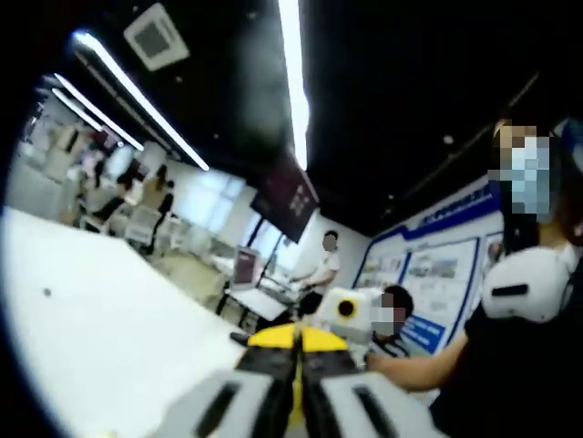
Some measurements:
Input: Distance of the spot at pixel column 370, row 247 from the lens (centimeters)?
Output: I'd estimate 426.5 cm.
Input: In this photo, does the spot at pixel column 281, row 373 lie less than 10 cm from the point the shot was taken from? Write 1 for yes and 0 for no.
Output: 1
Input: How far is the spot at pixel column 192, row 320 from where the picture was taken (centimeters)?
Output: That's 59.4 cm.
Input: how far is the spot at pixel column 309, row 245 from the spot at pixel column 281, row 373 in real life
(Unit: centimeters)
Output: It comes to 453.2 cm.
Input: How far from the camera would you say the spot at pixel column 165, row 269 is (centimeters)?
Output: I'd say 246.8 cm.
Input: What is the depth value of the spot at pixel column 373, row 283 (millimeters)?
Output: It's 2958 mm away.
